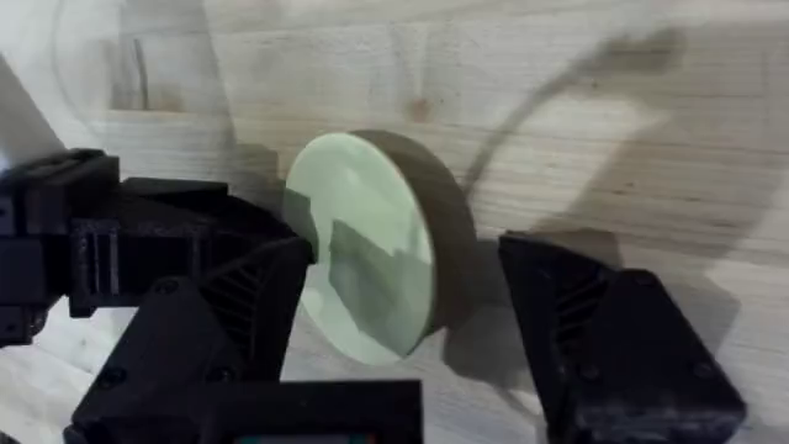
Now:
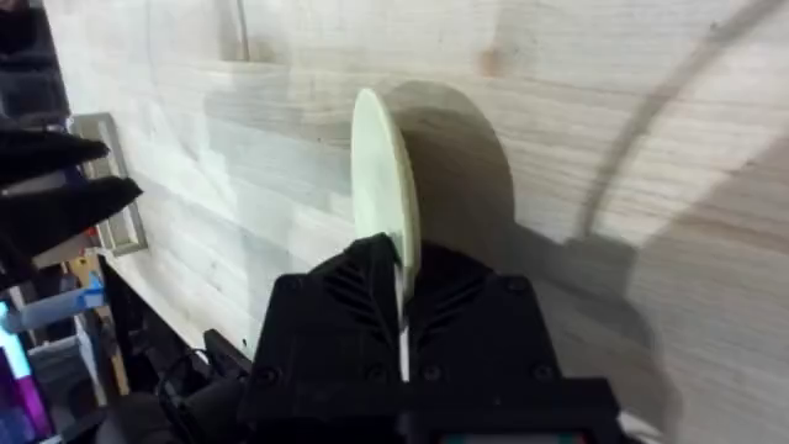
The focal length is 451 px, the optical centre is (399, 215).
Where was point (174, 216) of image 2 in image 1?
hidden
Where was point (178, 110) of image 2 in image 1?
hidden
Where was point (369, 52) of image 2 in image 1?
[295, 102]
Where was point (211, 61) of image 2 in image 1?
[96, 109]
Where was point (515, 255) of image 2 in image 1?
[449, 281]
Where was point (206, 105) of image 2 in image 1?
hidden
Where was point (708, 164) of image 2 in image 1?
[601, 188]
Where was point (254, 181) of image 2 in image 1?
hidden
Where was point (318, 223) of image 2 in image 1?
hidden
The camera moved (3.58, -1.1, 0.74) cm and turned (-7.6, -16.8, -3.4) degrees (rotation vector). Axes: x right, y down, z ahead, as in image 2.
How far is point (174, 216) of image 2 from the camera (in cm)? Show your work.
In image 1: hidden, so can't triangulate
Estimated depth ≈ 50.3 cm
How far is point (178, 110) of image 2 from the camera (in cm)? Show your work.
In image 1: hidden, so can't triangulate
Estimated depth ≈ 42.3 cm
